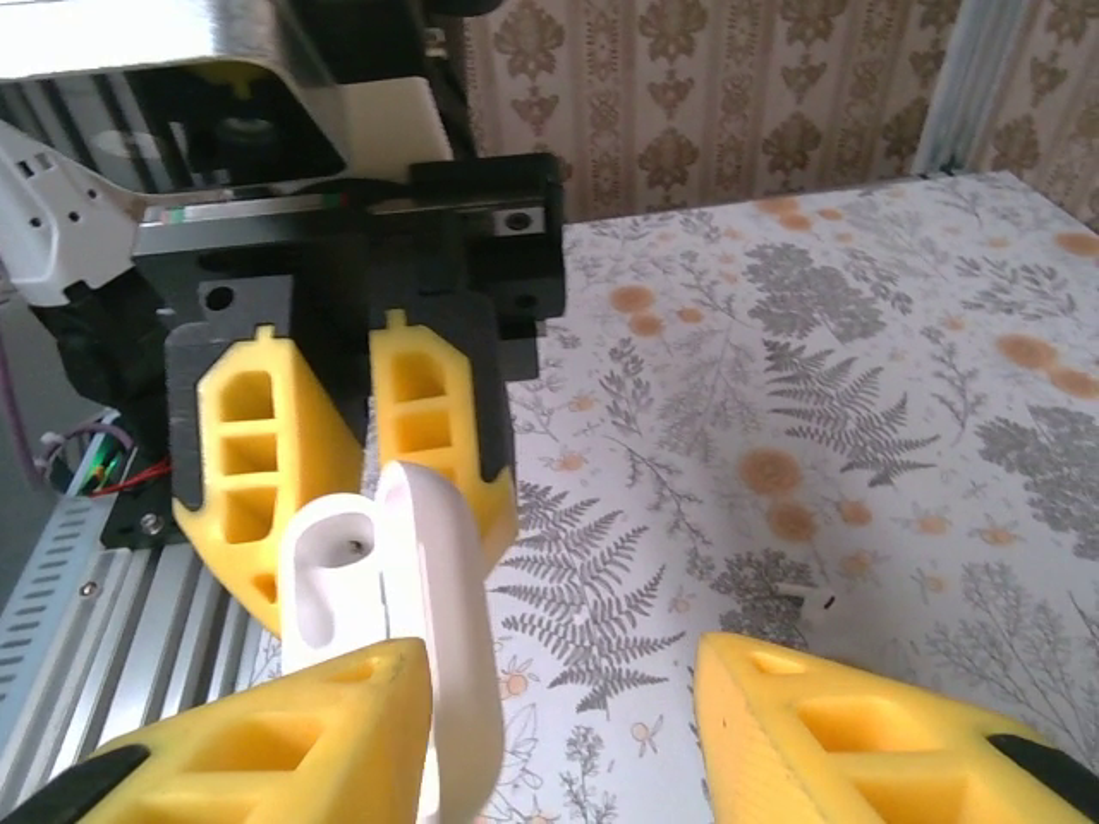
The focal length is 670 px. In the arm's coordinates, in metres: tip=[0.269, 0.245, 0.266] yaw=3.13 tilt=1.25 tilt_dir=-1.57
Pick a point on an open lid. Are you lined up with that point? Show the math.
Open lid: pixel (438, 653)
Going straight down, the gripper lands: below the image
Offset right in the image ≈ -0.019 m
Offset up in the image ≈ 0.005 m
Image right, in the arm's axes = (cos(yaw), sin(yaw)) = (cos(3.13), sin(3.13)) = (-1.000, 0.012)
Image up, in the arm's axes = (-sin(yaw), cos(yaw)) = (-0.012, -1.000)
Move = offset right × image right + offset up × image up = -0.019 × (-1.000, 0.012) + 0.005 × (-0.012, -1.000) = (0.019, -0.005) m
New position = tip + move = (0.269, 0.245) + (0.019, -0.005) = (0.288, 0.240) m
Distance to move = √(0.019² + (-0.005)²) = 0.01965 m
Lined up (within 0.02 m)? 0.01965 < 0.02, so yes
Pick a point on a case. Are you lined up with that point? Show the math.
Case: pixel (335, 567)
Going straight down, the gripper lands: below the image
Offset right in the image ≈ -0.043 m
Offset up in the image ≈ 0.029 m
Image right, in the arm's axes = (cos(yaw), sin(yaw)) = (cos(3.13), sin(3.13)) = (-1.000, 0.012)
Image up, in the arm's axes = (-sin(yaw), cos(yaw)) = (-0.012, -1.000)
Move = offset right × image right + offset up × image up = -0.043 × (-1.000, 0.012) + 0.029 × (-0.012, -1.000) = (0.043, -0.030) m
New position = tip + move = (0.269, 0.245) + (0.043, -0.030) = (0.312, 0.215) m
Distance to move = √(0.043² + (-0.030)²) = 0.052 m
Lined up (within 0.02 m)? 0.052 ≥ 0.02, so no
